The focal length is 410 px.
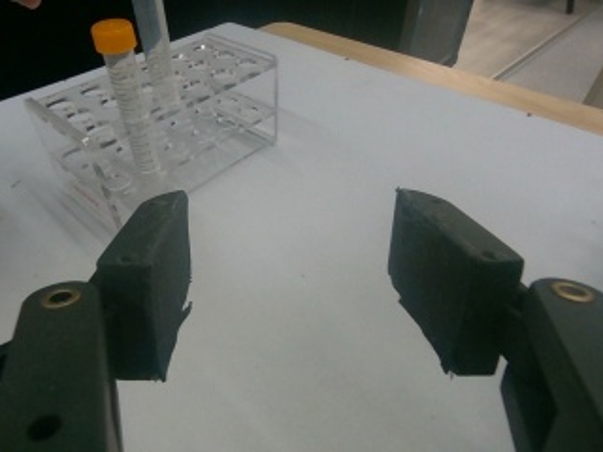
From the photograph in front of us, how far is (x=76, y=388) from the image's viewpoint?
0.162 feet

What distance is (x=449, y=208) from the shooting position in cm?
9.6

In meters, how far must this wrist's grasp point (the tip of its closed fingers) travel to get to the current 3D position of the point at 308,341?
0.113

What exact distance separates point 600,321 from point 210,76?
0.268m

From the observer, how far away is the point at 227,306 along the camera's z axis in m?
0.225

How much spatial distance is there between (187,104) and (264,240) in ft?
0.326

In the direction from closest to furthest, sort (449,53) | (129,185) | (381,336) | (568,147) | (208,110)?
1. (381,336)
2. (129,185)
3. (208,110)
4. (568,147)
5. (449,53)

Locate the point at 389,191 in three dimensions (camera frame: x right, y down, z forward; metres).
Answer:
(0.062, -0.025, 0.305)

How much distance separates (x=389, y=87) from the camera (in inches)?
16.75

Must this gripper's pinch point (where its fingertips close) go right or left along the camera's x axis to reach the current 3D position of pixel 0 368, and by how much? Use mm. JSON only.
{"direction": "left", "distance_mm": 47}

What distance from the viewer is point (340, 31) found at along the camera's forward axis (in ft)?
4.509

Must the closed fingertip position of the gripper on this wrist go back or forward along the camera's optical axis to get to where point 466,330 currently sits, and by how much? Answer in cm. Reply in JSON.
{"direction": "back", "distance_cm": 3.2}

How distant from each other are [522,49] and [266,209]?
2.604m

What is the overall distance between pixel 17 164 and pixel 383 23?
1.361 metres

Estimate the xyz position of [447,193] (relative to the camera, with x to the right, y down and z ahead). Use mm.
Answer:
(103, -24, 305)

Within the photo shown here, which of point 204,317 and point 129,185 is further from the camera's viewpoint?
point 129,185

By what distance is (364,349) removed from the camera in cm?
21.1

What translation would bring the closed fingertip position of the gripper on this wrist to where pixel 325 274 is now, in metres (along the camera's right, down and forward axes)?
(0.016, 0.022, 0.132)

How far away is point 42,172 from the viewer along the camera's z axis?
306mm

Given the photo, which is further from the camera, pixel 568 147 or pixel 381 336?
pixel 568 147

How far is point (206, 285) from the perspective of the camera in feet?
0.768

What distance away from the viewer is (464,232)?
85mm

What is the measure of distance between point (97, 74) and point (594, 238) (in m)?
0.481

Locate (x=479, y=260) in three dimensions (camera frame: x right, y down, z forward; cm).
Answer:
(3.1, 0.6, 7.6)

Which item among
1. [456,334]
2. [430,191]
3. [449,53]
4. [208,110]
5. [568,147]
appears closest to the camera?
[456,334]

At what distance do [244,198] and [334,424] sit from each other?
162 millimetres

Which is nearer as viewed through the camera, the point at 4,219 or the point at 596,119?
the point at 4,219
